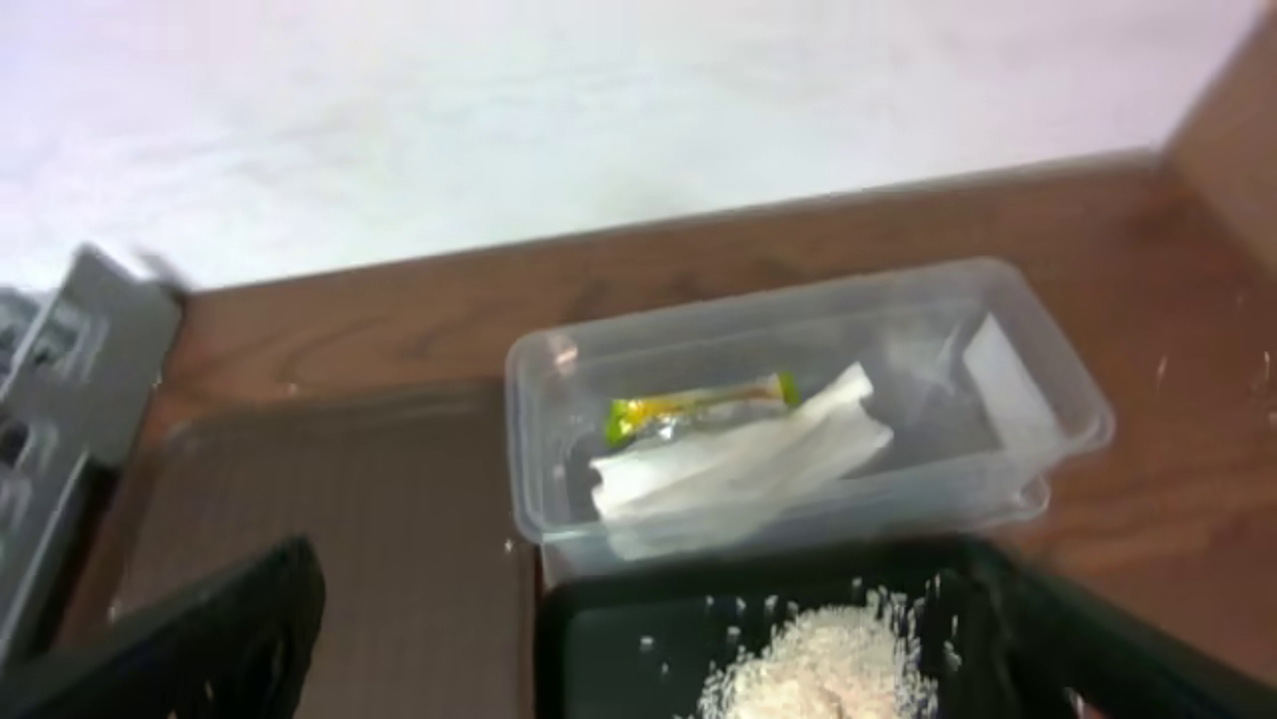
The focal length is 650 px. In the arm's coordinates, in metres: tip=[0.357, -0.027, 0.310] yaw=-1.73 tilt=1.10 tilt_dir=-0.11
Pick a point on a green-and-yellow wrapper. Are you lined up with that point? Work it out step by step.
Green-and-yellow wrapper: pixel (697, 410)
Spot straight below the gripper: below the image
Offset right in the image: about 0.015 m
Offset up in the image: about 0.215 m
Image right, in the arm's axes = (cos(yaw), sin(yaw)) = (cos(-1.73), sin(-1.73)) = (-0.159, -0.987)
Image up, in the arm's axes = (-sin(yaw), cos(yaw)) = (0.987, -0.159)
Move = offset right * image right + offset up * image up = 0.015 * (-0.159, -0.987) + 0.215 * (0.987, -0.159) = (0.210, -0.049) m
Target = tip + move = (0.357, -0.027) + (0.210, -0.049) = (0.567, -0.076) m
Distance to move = sqrt(0.210^2 + (-0.049)^2) = 0.216 m
Lined up (within 0.02 m)? 0.216 >= 0.02, so no
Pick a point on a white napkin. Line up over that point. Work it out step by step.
White napkin: pixel (729, 470)
Spot straight below the gripper: below the image
Offset right in the image: about 0.034 m
Offset up in the image: about 0.178 m
Image right, in the arm's axes = (cos(yaw), sin(yaw)) = (cos(-1.73), sin(-1.73)) = (-0.159, -0.987)
Image up, in the arm's axes = (-sin(yaw), cos(yaw)) = (0.987, -0.159)
Move = offset right * image right + offset up * image up = 0.034 * (-0.159, -0.987) + 0.178 * (0.987, -0.159) = (0.170, -0.062) m
Target = tip + move = (0.357, -0.027) + (0.170, -0.062) = (0.527, -0.089) m
Distance to move = sqrt(0.170^2 + (-0.062)^2) = 0.181 m
Already lined up (within 0.02 m)? 0.181 >= 0.02, so no
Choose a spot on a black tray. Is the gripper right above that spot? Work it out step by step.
Black tray: pixel (619, 638)
Spot straight below the gripper: below the image
Offset right in the image: about -0.039 m
Offset up in the image: about 0.076 m
Image right, in the arm's axes = (cos(yaw), sin(yaw)) = (cos(-1.73), sin(-1.73)) = (-0.159, -0.987)
Image up, in the arm's axes = (-sin(yaw), cos(yaw)) = (0.987, -0.159)
Move = offset right * image right + offset up * image up = -0.039 * (-0.159, -0.987) + 0.076 * (0.987, -0.159) = (0.081, 0.026) m
Target = tip + move = (0.357, -0.027) + (0.081, 0.026) = (0.438, -0.001) m
Distance to move = sqrt(0.081^2 + 0.026^2) = 0.085 m
Lined up (within 0.02 m)? 0.085 >= 0.02, so no
